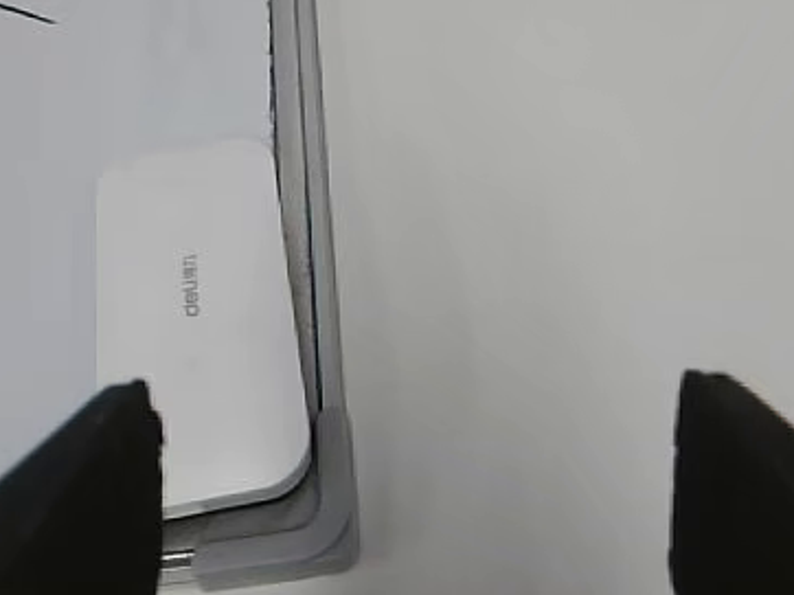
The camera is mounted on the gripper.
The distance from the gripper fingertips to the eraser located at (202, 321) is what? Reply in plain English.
Straight-line range from the fingertips to the eraser located at (202, 321): 0.237 metres.
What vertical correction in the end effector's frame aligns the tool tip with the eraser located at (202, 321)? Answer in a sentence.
The up/down offset of the eraser located at (202, 321) from the tool axis, in the gripper's own frame, is 0.099 metres down.
